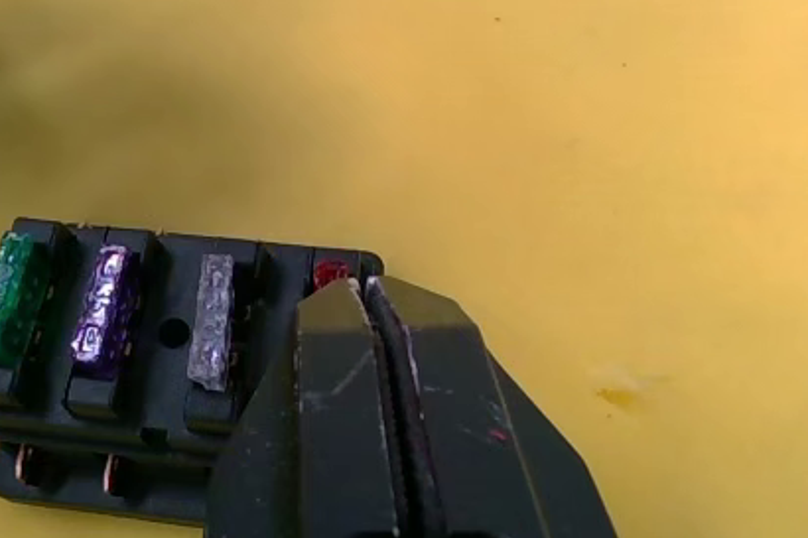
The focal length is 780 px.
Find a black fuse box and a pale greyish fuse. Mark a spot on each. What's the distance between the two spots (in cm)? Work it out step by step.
Black fuse box: pixel (129, 444), depth ~ 12.7 cm
Pale greyish fuse: pixel (211, 330), depth ~ 12.4 cm
Gap across the image ~ 2.4 cm
Depth gap = 12.7 - 12.4 = 0.3 cm
Distance = sqrt(gap across the image**2 + depth gap**2) = sqrt(2.4**2 + 0.3**2) = 2.4 cm
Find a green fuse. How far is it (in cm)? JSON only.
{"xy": [2, 326], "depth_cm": 12.4}
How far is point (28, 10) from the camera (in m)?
0.183
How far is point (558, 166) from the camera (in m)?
0.161
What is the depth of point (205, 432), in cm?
12.3
